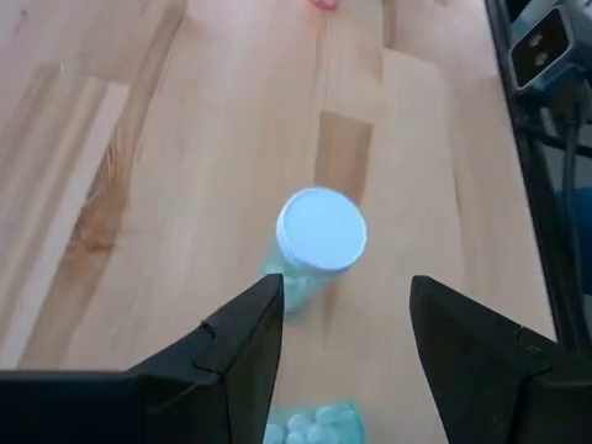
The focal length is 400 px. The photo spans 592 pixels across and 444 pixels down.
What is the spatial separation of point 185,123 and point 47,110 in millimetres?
57

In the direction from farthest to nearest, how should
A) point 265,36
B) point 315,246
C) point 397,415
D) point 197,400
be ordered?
point 265,36 → point 397,415 → point 315,246 → point 197,400

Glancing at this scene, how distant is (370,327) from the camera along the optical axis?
17.1 cm

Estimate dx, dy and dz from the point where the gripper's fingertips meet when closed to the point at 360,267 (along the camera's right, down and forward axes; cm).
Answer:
(1.4, 0.1, 7.5)

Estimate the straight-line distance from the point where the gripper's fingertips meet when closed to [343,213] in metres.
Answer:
0.023

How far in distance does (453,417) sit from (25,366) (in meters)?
0.134

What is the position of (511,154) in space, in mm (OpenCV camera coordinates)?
(137, -43, 245)

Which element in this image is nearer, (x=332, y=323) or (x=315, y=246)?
(x=315, y=246)

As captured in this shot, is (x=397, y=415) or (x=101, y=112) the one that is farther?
(x=101, y=112)

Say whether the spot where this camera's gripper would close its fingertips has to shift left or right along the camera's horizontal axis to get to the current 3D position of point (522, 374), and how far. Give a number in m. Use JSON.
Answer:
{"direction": "right", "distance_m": 0.018}

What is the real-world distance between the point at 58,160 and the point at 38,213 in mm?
25

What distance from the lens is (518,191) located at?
0.762ft

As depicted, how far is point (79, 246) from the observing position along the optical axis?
0.515 feet

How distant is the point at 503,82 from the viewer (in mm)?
273

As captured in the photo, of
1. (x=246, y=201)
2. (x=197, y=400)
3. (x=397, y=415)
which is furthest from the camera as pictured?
(x=246, y=201)

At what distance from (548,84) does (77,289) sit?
27.8 centimetres

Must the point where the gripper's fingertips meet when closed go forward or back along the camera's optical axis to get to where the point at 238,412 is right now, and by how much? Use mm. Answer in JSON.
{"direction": "back", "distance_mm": 45}

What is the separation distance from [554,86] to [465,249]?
0.417 feet

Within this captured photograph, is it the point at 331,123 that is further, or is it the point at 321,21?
the point at 321,21

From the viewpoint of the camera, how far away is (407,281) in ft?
0.609

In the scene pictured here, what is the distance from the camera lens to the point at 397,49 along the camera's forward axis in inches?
10.29

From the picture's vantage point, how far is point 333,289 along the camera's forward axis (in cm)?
17.5

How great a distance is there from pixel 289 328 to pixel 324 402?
3.1 centimetres

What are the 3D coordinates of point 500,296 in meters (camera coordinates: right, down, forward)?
(0.103, 0.038, 0.195)

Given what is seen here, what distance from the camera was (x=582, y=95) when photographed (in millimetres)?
229

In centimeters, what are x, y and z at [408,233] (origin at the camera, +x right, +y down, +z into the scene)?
(5.7, 0.6, 19.8)

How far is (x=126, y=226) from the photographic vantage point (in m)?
0.165
